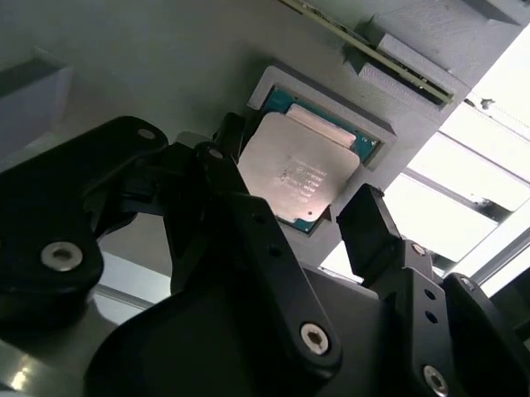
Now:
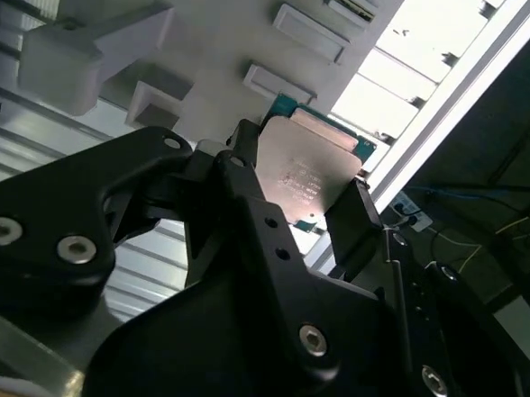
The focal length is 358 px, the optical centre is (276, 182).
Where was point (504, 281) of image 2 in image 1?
[526, 313]
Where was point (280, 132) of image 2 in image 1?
moved
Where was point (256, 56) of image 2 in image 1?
hidden
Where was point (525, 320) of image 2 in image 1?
out of view
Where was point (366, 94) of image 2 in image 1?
[412, 201]
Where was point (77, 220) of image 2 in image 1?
on the gripper
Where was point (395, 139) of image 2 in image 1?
[453, 262]
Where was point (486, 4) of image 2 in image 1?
out of view
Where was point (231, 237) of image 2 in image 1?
on the gripper
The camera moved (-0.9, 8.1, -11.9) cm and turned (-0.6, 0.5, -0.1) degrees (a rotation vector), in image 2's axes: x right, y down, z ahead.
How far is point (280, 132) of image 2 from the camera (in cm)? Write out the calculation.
Same point in image 1: it moved, so can't triangulate
Depth ≈ 13.4 cm
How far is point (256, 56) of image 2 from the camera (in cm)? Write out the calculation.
Same point in image 1: hidden, so can't triangulate
Depth ≈ 27.4 cm
